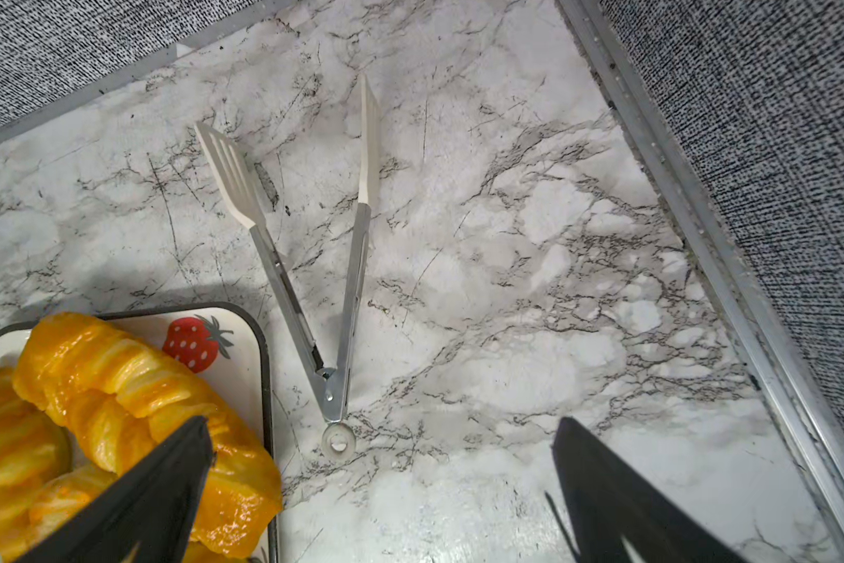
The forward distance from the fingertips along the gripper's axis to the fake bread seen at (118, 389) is 12.5 cm.
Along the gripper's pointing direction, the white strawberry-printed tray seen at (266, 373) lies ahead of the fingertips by 13.7 cm.
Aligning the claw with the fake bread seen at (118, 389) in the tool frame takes 19.6 cm to the left and 12.1 cm down.
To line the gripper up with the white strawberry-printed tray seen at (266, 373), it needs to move 9.0 cm to the left.
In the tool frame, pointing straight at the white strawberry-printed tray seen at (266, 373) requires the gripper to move down.
